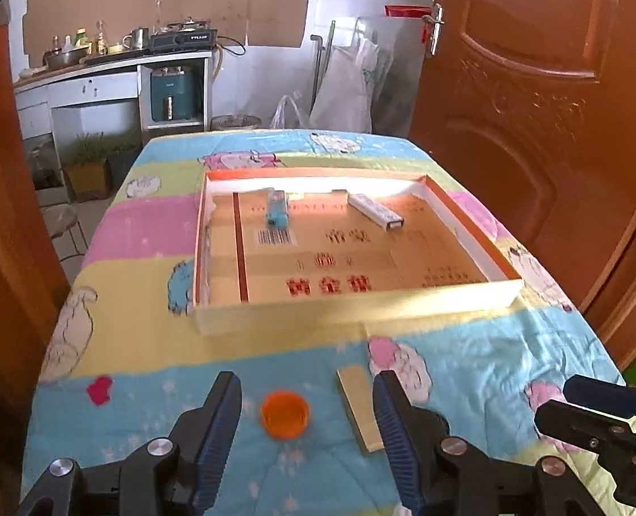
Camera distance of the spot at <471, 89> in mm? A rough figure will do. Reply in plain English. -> From the viewpoint of this photo, the spot at <471, 89> is 808 mm away.
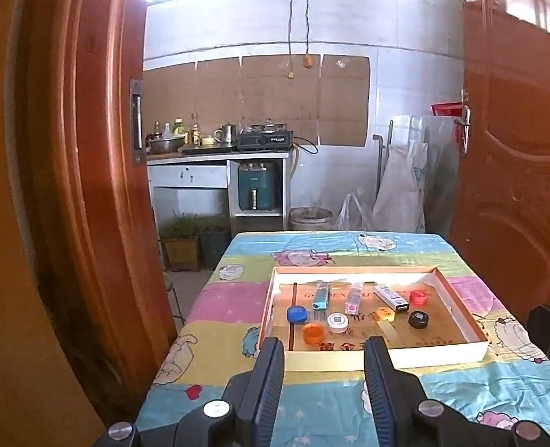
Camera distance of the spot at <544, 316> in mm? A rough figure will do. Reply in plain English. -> From the viewpoint of this photo, the spot at <544, 316> is 99 mm away.
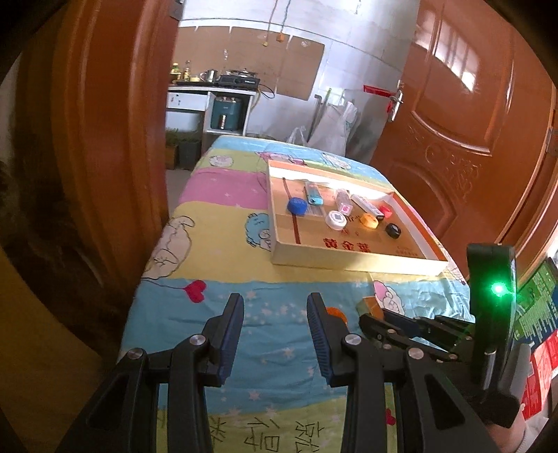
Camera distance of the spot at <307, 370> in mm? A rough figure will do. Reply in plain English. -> From the viewpoint of this photo, the spot at <307, 370> is 156 mm away.
